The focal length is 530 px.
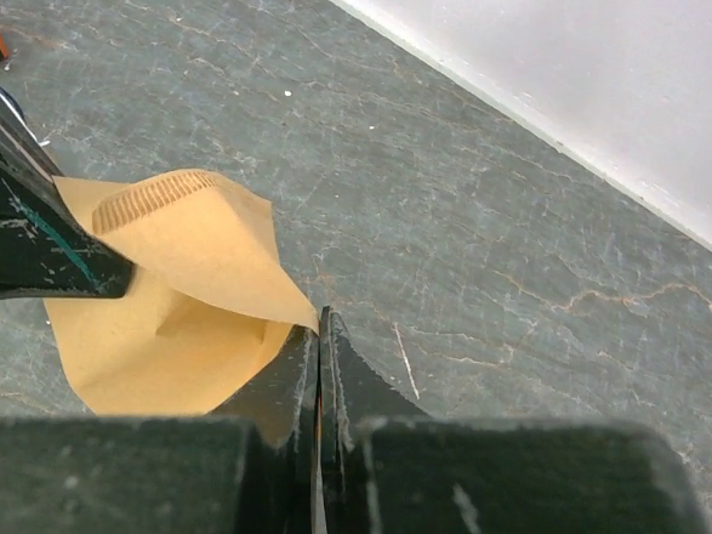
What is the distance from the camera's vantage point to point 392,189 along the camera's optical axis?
53.6cm

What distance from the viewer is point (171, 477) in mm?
31

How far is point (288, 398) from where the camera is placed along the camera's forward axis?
0.277 feet

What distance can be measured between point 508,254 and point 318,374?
0.460m

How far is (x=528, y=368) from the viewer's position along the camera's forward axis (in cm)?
48.4

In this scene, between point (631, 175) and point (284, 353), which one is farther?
point (631, 175)

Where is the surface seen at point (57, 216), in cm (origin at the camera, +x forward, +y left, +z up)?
(12.9, 7.6, 1.3)

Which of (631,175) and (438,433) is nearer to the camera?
(438,433)

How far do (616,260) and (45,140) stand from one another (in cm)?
58.2

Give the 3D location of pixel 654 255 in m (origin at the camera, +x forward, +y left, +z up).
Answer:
(0.563, -0.311, 0.012)

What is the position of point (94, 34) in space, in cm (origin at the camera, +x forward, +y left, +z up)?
(54.9, 28.5, 25.3)

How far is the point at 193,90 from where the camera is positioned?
54.2cm

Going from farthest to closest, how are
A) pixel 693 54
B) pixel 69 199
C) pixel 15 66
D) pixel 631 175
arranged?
pixel 631 175 > pixel 15 66 > pixel 693 54 > pixel 69 199

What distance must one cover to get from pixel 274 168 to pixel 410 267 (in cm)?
16.7

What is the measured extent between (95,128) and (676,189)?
610mm

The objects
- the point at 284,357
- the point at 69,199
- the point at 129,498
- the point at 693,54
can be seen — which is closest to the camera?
the point at 129,498

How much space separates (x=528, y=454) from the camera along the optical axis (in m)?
0.033

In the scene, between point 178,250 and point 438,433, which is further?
point 178,250

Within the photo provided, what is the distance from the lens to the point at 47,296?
14.1cm

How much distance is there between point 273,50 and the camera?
585 mm

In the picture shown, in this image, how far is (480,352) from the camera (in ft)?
1.579

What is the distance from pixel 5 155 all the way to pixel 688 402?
566mm

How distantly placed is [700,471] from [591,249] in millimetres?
220
